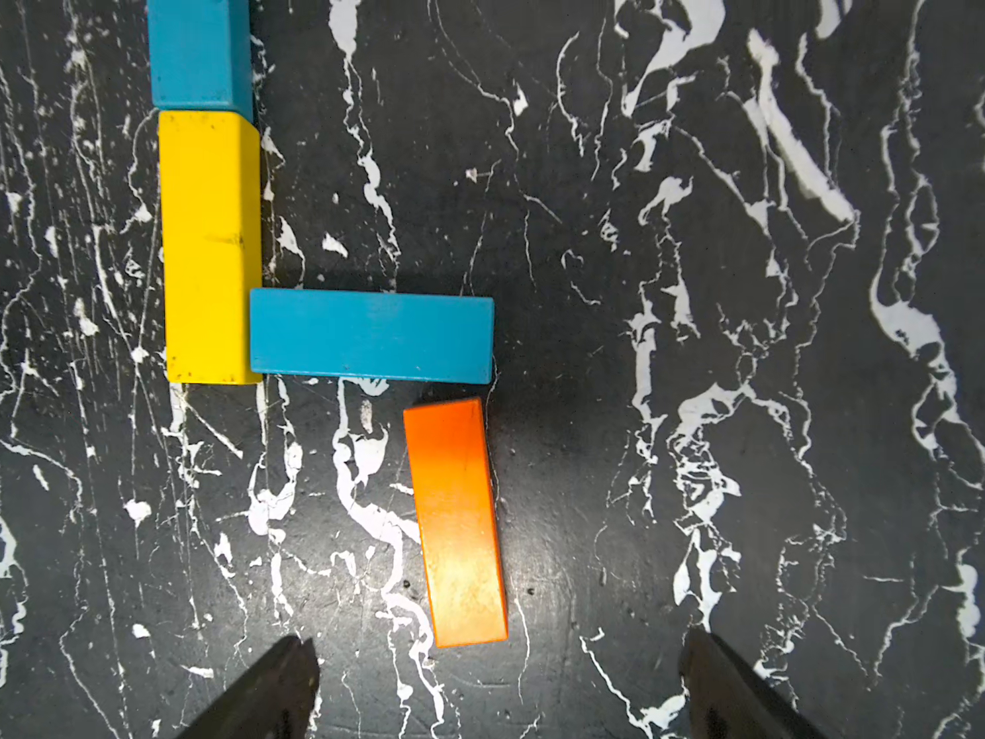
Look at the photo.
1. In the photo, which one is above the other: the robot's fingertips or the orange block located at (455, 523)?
the orange block located at (455, 523)
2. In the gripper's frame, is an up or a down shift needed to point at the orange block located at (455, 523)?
down
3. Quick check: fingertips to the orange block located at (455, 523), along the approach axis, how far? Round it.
3in
